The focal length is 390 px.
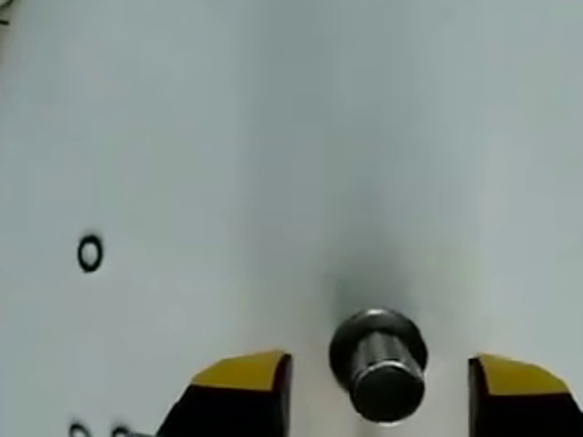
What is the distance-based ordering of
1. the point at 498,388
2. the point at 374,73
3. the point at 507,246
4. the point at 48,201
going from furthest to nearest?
the point at 48,201 > the point at 374,73 > the point at 507,246 > the point at 498,388

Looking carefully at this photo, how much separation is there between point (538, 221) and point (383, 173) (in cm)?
7.1

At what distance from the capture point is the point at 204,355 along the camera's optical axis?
160 mm

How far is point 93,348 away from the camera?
0.171m

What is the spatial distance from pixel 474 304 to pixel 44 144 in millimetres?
247

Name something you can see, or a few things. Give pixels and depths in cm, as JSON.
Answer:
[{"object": "large bolt", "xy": [383, 365], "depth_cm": 8.4}]

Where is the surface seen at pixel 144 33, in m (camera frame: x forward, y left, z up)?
(0.200, 0.092, 0.106)

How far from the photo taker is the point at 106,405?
0.165 metres

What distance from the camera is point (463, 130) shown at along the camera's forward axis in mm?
155

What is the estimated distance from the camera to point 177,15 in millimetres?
198

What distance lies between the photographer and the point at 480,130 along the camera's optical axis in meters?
0.153

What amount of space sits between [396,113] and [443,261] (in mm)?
68

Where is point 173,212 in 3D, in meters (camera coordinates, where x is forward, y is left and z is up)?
(0.174, 0.055, 0.002)

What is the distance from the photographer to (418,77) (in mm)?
163

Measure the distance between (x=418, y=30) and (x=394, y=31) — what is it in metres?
0.012

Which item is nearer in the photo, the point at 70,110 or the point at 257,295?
the point at 257,295

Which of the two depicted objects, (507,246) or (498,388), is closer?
(498,388)

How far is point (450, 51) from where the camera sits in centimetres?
16.2
